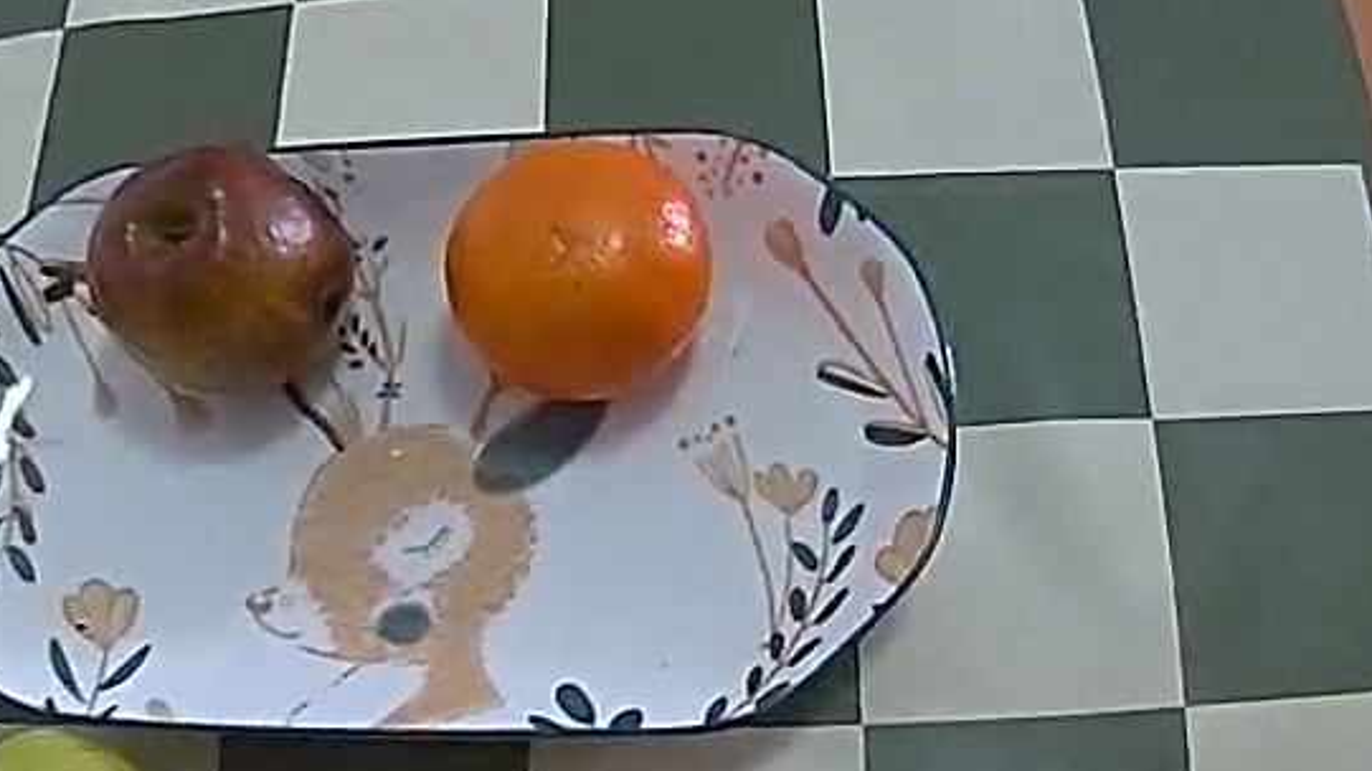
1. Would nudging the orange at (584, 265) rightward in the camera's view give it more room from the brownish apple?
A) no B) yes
B) yes
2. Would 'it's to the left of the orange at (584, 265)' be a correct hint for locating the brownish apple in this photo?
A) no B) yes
B) yes
